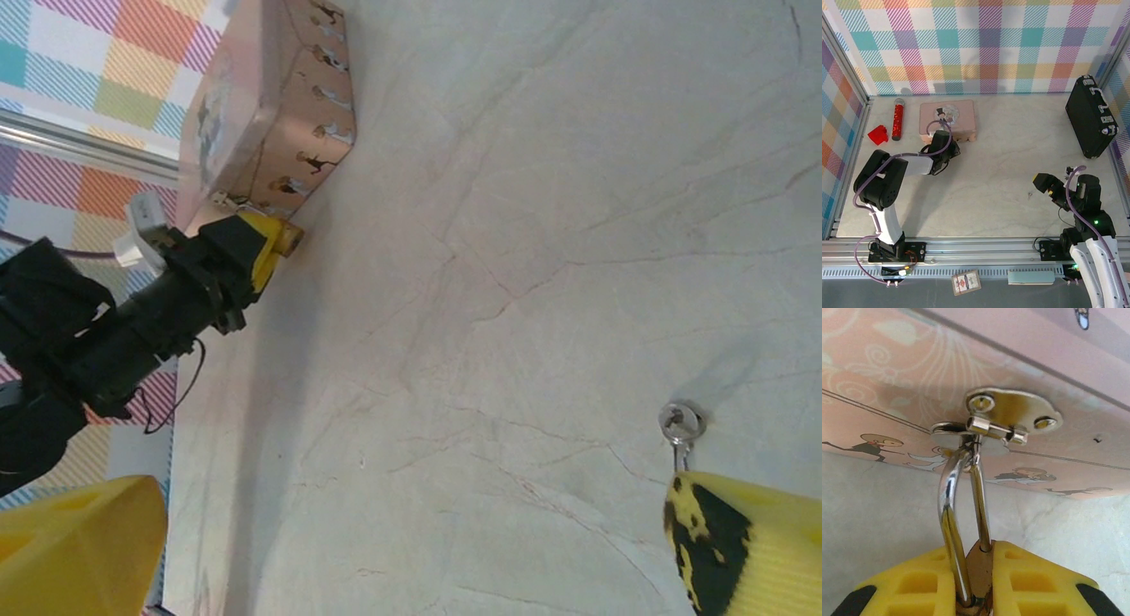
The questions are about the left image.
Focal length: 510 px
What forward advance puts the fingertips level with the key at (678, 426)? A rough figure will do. 9 cm
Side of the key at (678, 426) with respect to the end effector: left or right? right
